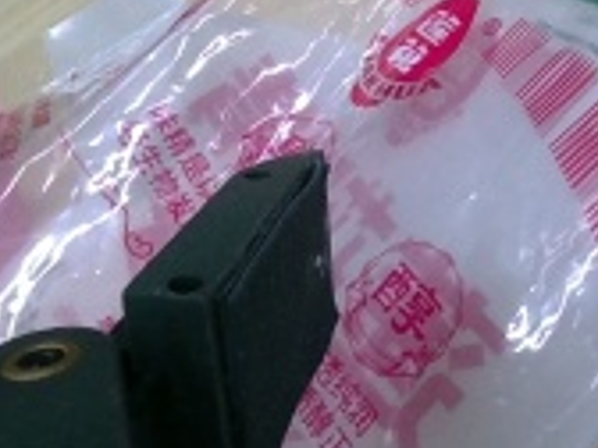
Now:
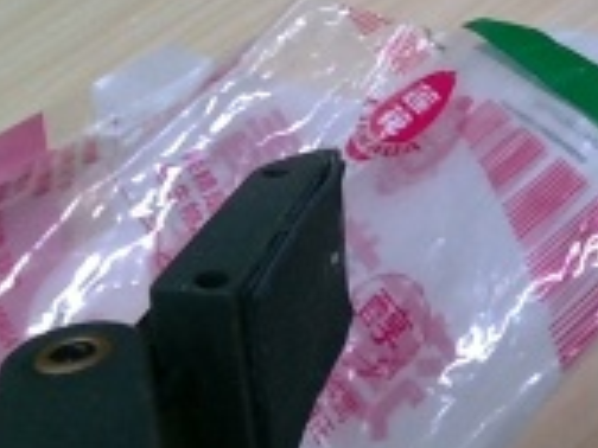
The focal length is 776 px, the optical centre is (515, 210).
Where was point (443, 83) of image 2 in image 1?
[463, 6]
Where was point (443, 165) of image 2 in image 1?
[469, 103]
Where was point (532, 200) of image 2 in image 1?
[587, 138]
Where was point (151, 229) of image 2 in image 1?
[114, 203]
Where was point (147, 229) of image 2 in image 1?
[110, 204]
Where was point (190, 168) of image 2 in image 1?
[160, 126]
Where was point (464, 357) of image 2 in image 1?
[513, 345]
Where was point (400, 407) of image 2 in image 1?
[432, 411]
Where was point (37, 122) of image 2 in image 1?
out of view
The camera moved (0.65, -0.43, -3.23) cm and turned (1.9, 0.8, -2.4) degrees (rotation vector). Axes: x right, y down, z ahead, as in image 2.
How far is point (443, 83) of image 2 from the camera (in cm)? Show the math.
In image 1: (463, 6)
Lens distortion: small
Corrected for the turn = (463, 6) rotated by (-1.9, -0.8, 2.4) degrees = (461, 31)
Disparity in y = 31 - 83 = -52 px
Pixels from centre = 31 - 210 = -179 px
Depth = (focal length · move down - pixels from centre · move ahead) / disparity = (776 · (-0.43) - (-179) · (-3.23)) / (-52) = (-333.68 - 578.17) / (-52) = -911.85 / (-52) = 17.5 cm
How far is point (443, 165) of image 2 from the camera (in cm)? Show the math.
In image 1: (469, 103)
Lens distortion: small
Corrected for the turn = (469, 103) rotated by (-1.9, -0.8, 2.4) degrees = (462, 127)
Disparity in y = 127 - 165 = -38 px
Pixels from centre = 127 - 210 = -83 px
Depth = (focal length · move down - pixels from centre · move ahead) / disparity = (776 · (-0.43) - (-83) · (-3.23)) / (-38) = (-333.68 - 268.09) / (-38) = -601.77 / (-38) = 15.8 cm
